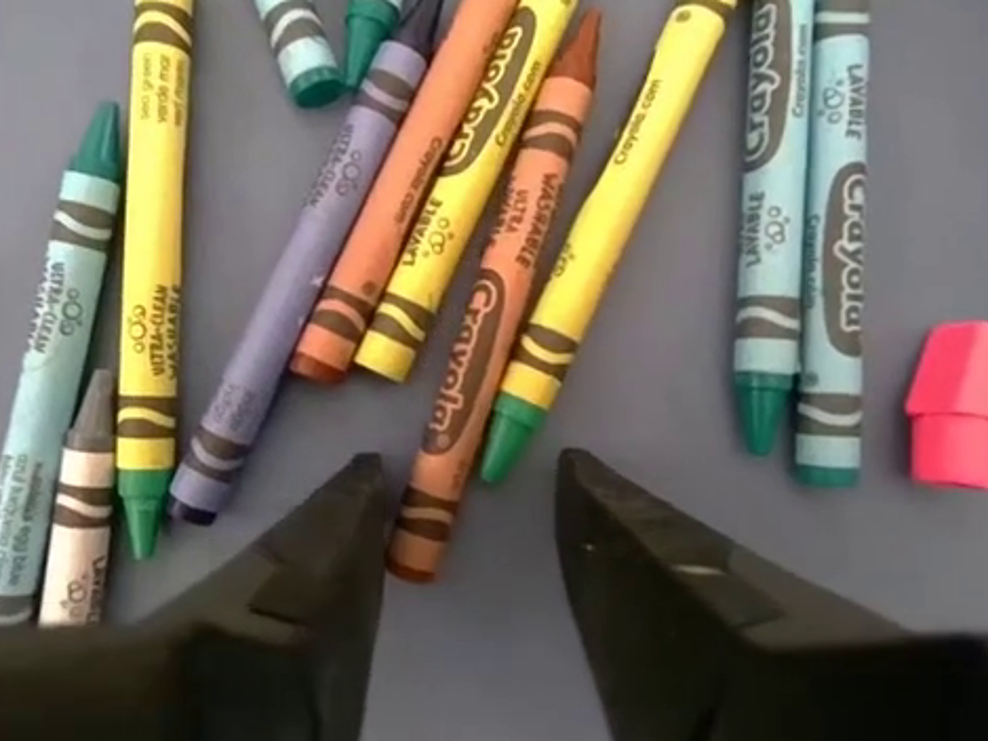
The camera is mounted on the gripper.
If x-coordinates increased from the right edge toward the left edge, would the purple crayon located at (226,432) have a lower x-coordinate than the brown crayon located at (479,358)?
no
Which of the two gets the smaller horizontal pixel coordinate, the brown crayon located at (479,358) or the purple crayon located at (226,432)?
the purple crayon
